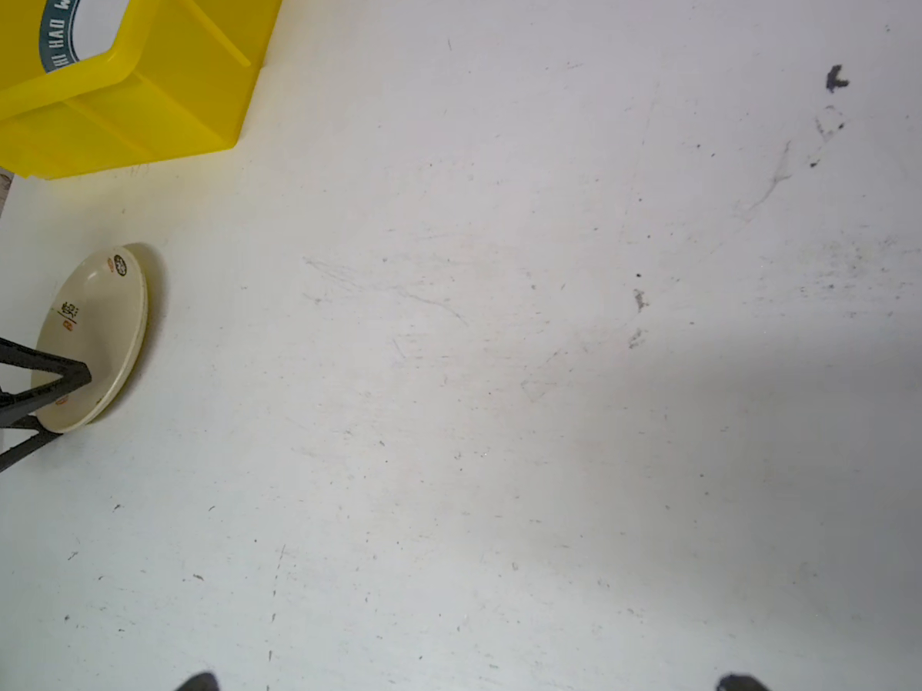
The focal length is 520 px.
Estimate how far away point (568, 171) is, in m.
0.271
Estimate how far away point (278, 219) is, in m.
0.372
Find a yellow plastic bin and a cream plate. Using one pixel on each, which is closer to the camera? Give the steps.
Yellow plastic bin: pixel (125, 39), depth ≈ 33.3 cm
Cream plate: pixel (93, 328), depth ≈ 45.4 cm
Comparison: 33.3 < 45.4
Answer: yellow plastic bin
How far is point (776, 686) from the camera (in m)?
0.183
